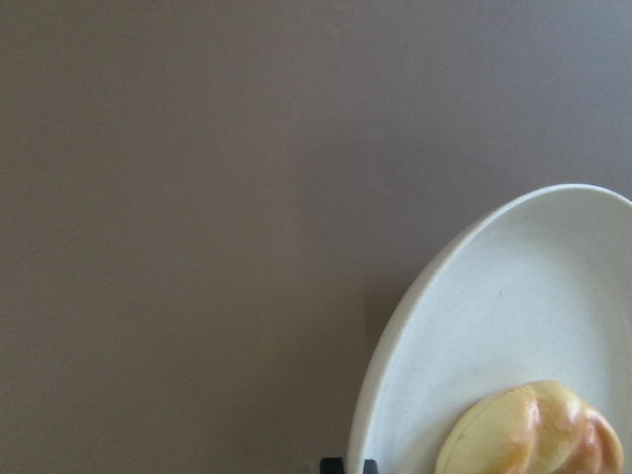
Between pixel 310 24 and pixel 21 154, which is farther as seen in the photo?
pixel 310 24

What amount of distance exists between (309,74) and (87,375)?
137 millimetres

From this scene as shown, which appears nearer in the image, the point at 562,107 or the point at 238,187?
the point at 238,187

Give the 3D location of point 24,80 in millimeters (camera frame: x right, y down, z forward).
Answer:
(-97, -53, 152)

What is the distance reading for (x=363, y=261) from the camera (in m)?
0.187

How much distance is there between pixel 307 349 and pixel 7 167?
0.407 feet

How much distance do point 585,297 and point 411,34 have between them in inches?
5.25

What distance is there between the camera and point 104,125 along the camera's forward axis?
0.159 meters

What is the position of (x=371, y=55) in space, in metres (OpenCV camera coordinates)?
(0.022, -0.073, 0.182)

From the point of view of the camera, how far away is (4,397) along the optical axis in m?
0.157

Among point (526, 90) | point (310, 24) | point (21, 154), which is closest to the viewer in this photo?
point (21, 154)

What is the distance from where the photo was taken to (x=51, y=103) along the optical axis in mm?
154

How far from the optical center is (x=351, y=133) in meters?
0.182

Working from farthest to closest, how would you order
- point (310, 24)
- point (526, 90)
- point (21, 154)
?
point (526, 90) > point (310, 24) > point (21, 154)

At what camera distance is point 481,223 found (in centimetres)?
16.0

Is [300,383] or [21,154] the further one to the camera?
[300,383]

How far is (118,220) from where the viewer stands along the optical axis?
163 millimetres

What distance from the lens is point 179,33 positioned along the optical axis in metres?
0.163

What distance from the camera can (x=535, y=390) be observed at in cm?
18.0

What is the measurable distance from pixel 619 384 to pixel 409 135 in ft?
0.484

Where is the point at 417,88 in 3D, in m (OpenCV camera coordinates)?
(0.041, -0.062, 0.188)

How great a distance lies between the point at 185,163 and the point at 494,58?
0.137 meters

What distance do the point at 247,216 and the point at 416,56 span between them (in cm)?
9.4
